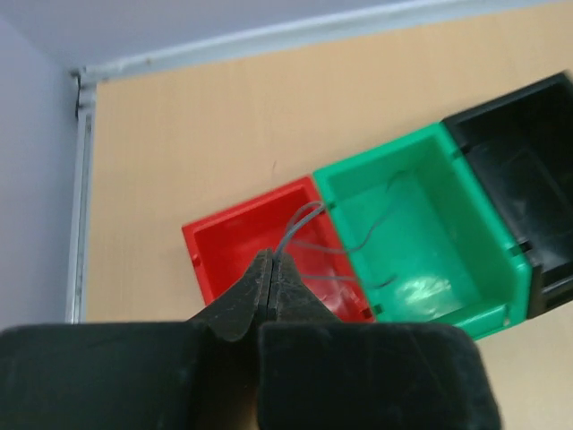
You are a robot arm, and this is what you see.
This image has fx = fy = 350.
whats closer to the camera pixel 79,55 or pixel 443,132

Pixel 443,132.

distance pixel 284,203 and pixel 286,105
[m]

0.158 metres.

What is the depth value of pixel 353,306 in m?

0.278 metres.

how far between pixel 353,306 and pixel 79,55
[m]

0.468 metres.

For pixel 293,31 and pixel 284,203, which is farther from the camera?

Pixel 293,31.

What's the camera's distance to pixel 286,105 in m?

0.413 metres.

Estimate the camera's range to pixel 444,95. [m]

0.394 metres.

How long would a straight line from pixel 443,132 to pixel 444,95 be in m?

0.126 metres.

